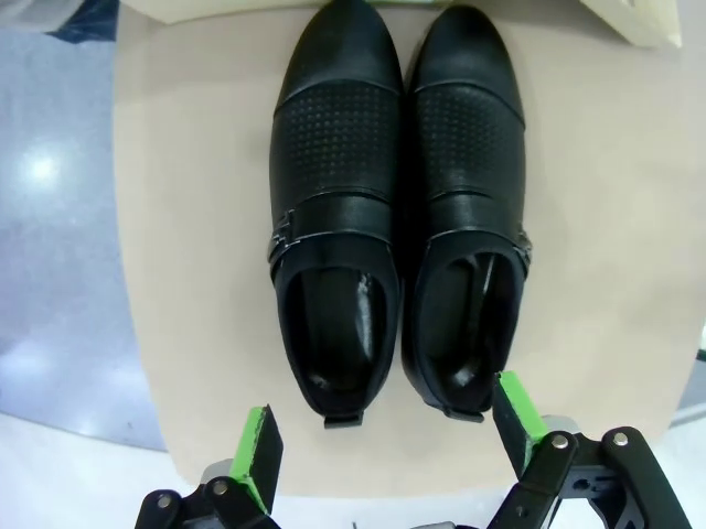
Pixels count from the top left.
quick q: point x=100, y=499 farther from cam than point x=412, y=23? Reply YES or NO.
YES
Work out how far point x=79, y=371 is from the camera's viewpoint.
approx. 139.7 cm
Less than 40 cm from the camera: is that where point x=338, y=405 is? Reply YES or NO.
YES
